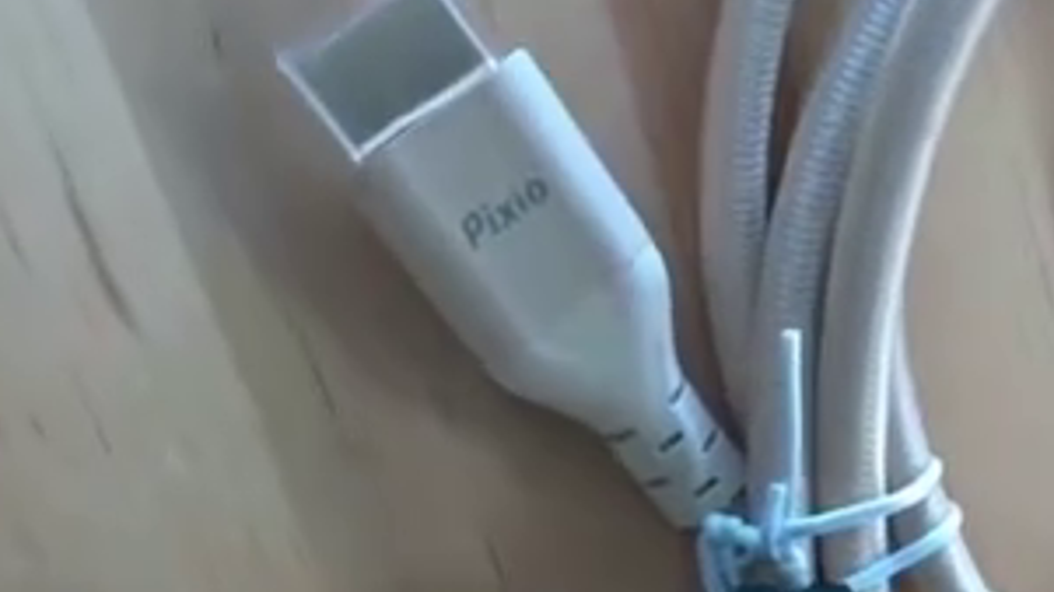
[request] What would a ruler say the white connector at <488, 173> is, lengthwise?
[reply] around 5.6 centimetres
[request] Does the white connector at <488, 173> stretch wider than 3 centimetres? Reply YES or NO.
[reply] NO.
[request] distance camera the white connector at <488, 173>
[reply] Maybe 9.8 centimetres.
